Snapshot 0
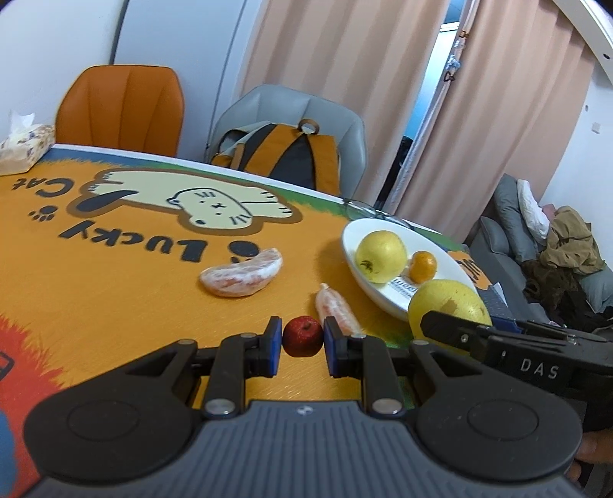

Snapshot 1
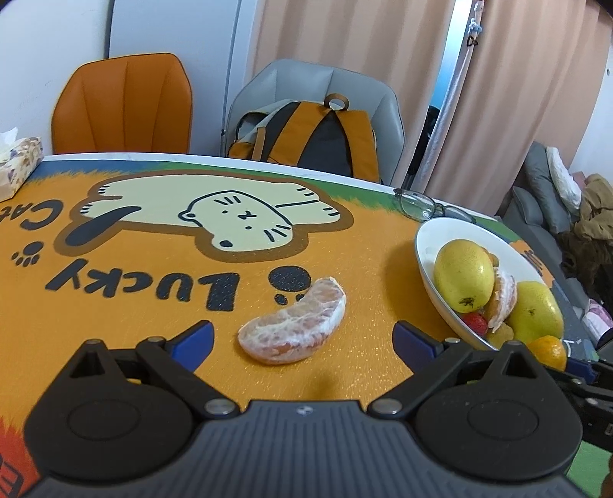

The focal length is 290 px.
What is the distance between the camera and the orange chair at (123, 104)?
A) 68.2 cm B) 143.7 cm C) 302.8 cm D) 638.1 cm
A

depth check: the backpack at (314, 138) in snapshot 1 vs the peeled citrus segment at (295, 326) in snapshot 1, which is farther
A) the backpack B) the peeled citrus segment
A

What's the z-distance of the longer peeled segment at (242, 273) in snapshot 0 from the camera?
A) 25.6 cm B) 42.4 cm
A

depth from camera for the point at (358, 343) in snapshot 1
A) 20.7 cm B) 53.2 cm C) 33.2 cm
A

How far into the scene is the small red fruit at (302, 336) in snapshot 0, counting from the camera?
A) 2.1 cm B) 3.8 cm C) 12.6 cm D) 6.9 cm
C

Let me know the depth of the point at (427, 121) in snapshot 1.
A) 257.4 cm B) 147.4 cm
B

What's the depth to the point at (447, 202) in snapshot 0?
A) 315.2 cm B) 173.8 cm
B

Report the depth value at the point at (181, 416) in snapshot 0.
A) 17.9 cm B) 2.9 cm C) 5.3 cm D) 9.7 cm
C

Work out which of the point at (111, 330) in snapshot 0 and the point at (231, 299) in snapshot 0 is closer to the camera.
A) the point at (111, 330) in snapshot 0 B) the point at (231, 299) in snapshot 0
A

